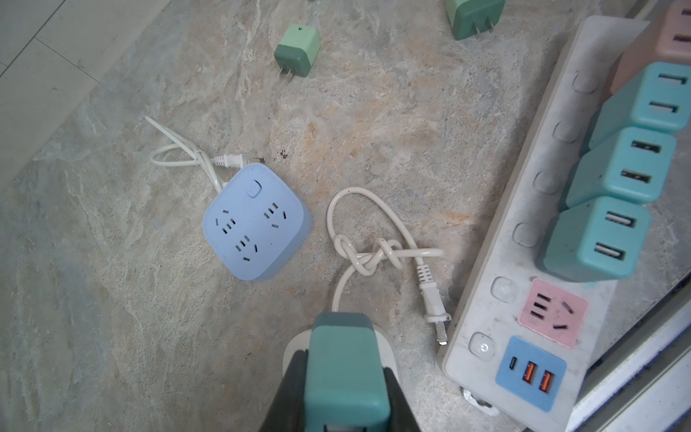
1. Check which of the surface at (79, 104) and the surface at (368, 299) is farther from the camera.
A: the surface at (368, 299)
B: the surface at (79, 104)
B
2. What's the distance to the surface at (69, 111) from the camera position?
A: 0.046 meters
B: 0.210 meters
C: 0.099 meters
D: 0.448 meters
D
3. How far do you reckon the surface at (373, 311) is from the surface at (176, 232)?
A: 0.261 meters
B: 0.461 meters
A
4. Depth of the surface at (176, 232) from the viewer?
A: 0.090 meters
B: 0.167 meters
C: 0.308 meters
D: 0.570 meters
C
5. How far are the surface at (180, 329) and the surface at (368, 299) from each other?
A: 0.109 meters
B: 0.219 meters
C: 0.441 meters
B
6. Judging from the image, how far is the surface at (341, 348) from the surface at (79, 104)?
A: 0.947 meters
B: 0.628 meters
B
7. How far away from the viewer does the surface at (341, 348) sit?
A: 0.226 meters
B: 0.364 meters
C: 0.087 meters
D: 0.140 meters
C
